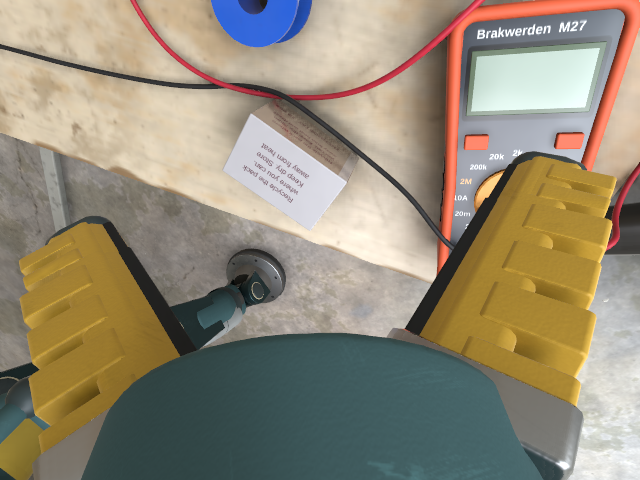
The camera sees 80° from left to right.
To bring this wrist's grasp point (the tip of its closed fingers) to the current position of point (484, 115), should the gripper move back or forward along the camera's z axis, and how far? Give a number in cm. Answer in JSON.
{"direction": "forward", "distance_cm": 8.0}

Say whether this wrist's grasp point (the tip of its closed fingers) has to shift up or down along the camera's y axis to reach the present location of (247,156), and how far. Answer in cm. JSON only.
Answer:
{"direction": "up", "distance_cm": 4.8}

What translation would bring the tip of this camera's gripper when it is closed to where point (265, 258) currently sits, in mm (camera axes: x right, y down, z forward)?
(-79, 32, 456)

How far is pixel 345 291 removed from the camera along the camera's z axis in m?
0.59

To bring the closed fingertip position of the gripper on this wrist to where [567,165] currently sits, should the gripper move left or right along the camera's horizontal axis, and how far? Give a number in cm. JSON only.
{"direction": "right", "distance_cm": 6.4}

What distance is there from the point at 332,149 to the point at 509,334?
0.20 m

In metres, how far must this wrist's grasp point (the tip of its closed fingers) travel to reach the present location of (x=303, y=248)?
0.45

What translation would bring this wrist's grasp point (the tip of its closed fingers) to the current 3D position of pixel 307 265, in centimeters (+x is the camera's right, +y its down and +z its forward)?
(-1.6, 4.3, 46.4)

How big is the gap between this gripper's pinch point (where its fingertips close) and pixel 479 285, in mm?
60

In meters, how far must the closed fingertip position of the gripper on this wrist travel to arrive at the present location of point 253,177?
0.14

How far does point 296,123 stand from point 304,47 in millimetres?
46

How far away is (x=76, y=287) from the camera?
8.6 cm

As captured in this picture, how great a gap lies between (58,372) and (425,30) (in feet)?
0.77

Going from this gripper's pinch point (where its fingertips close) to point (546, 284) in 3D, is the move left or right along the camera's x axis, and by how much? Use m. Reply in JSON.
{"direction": "right", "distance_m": 0.044}

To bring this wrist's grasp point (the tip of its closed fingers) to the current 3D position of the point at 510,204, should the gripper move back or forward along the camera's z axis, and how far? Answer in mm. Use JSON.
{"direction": "back", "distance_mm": 32}

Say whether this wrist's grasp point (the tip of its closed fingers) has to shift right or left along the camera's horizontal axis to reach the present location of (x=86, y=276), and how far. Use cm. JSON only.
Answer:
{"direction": "left", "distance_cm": 5.1}

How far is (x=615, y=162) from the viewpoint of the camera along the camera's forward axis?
0.23 meters

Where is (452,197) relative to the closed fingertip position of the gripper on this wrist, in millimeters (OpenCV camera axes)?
(81, -21, 106)

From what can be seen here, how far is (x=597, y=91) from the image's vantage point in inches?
7.15

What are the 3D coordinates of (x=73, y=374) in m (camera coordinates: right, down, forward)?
(-0.044, 0.024, 0.068)
